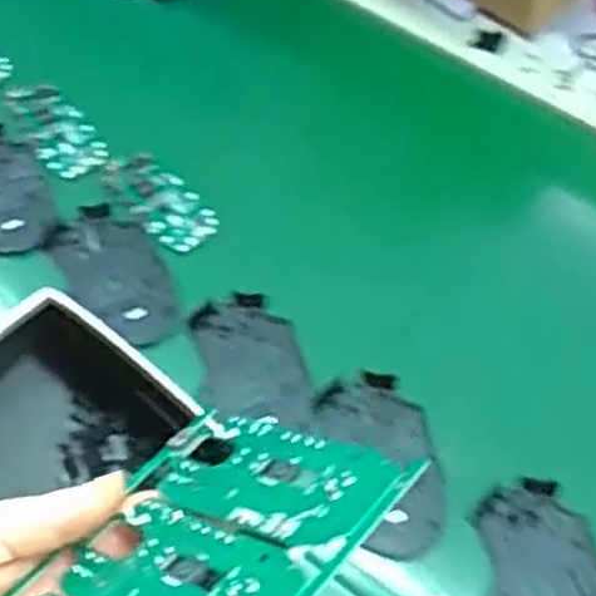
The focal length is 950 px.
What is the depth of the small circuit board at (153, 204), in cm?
70.1
